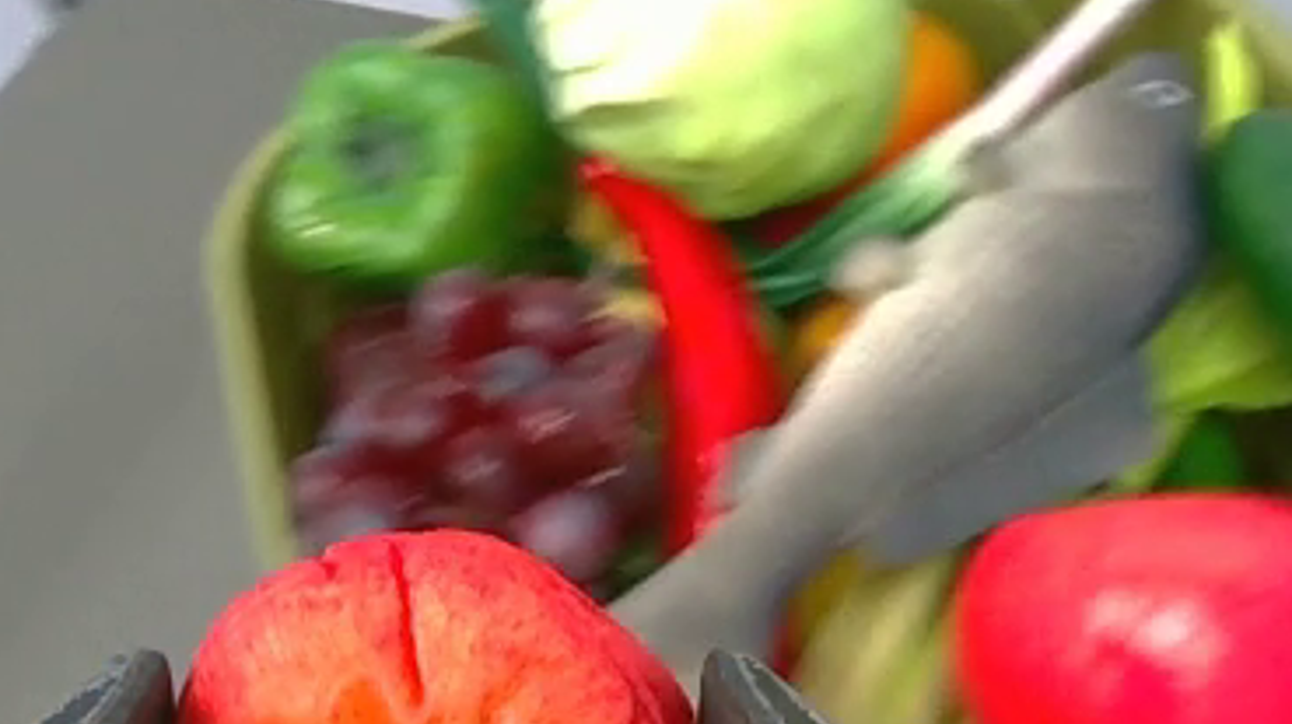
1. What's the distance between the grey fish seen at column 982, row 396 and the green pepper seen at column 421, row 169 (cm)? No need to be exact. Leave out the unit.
16
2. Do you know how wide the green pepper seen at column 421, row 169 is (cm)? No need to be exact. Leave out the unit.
8
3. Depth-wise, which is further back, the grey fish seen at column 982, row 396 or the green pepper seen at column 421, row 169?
green pepper
